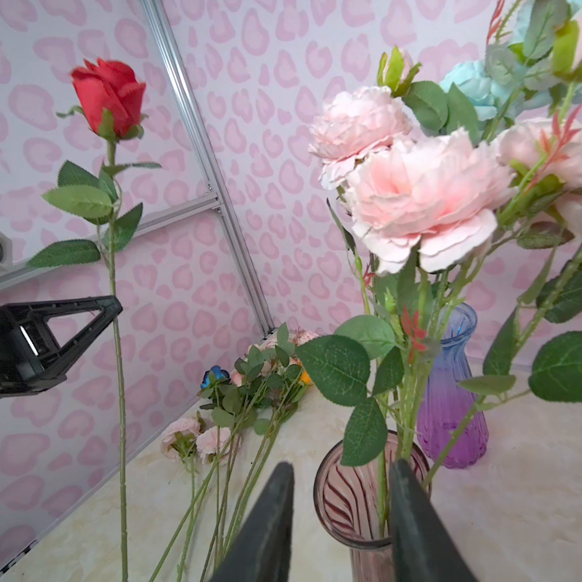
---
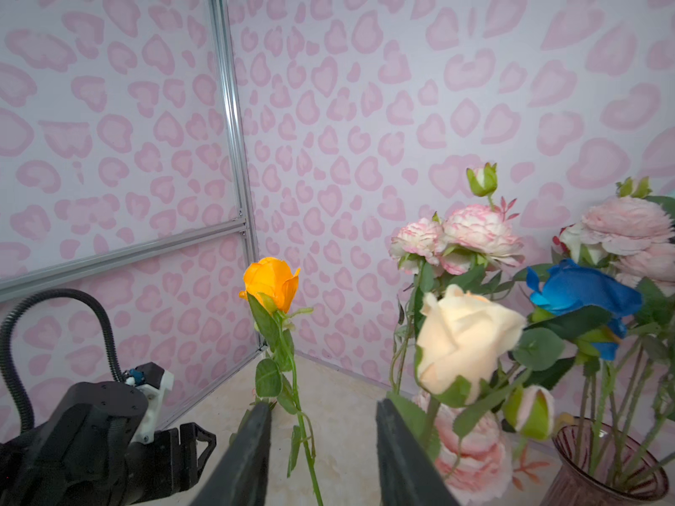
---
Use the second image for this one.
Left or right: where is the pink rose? Right
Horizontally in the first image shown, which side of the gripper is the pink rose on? Right
